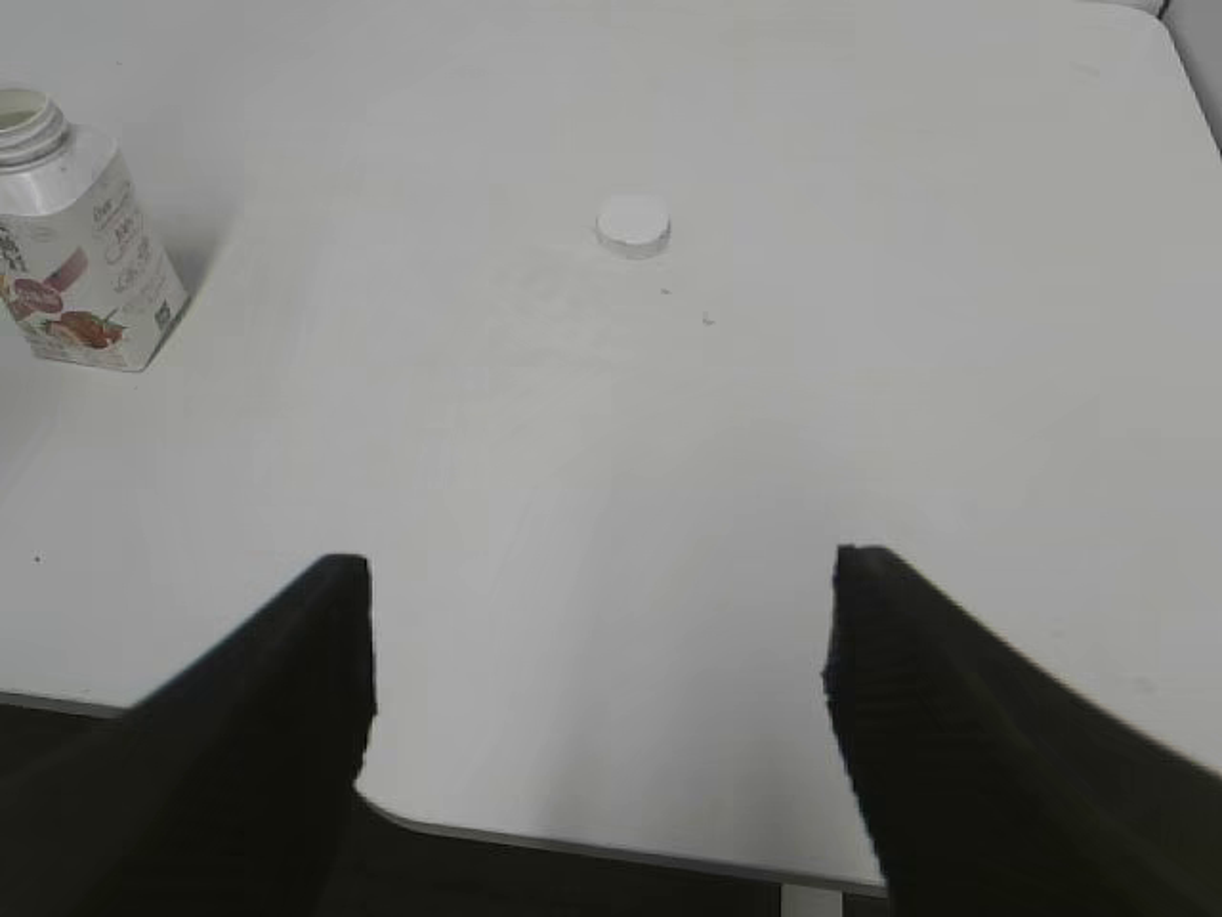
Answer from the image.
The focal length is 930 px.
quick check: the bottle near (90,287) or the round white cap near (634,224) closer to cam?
bottle

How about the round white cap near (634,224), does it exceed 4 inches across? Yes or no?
No

